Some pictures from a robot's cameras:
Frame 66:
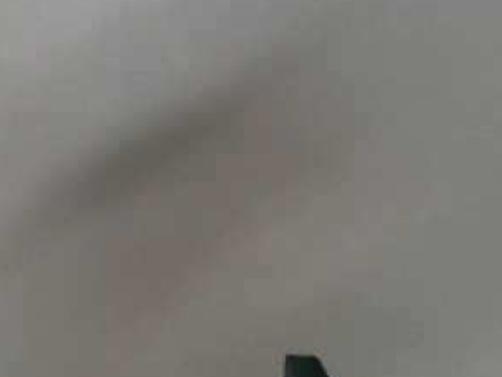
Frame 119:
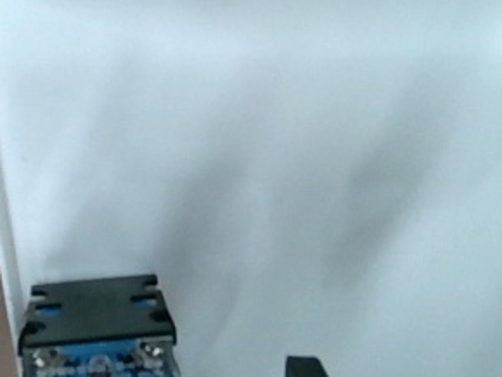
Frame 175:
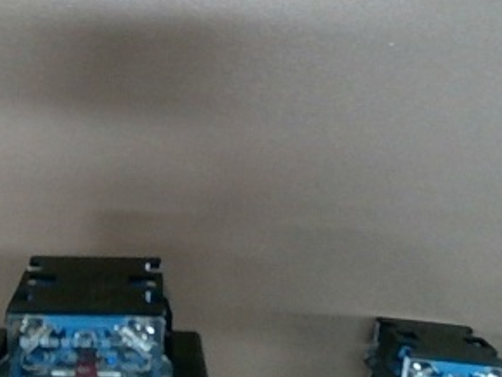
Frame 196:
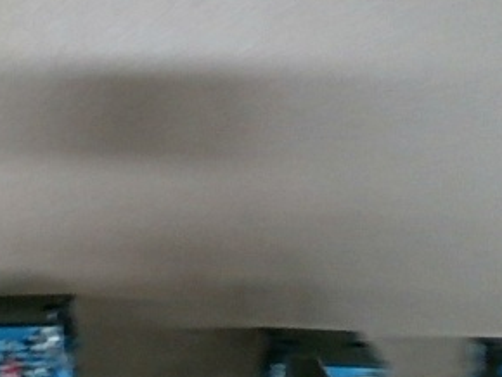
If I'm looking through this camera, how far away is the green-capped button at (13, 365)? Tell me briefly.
19.7 cm, roughly.
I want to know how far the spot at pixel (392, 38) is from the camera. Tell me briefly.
I'd estimate 22.1 cm.
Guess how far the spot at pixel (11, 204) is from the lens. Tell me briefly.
About 21.5 cm.
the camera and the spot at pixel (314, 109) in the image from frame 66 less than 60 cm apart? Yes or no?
yes
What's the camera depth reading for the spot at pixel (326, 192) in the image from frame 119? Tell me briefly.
It's about 18.3 cm away.
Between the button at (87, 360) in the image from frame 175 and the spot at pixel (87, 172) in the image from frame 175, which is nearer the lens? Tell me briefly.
Closer: the button at (87, 360) in the image from frame 175
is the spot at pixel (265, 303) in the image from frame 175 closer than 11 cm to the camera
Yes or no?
no
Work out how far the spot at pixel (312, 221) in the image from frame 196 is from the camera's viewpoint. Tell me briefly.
Its depth is about 22.9 cm.
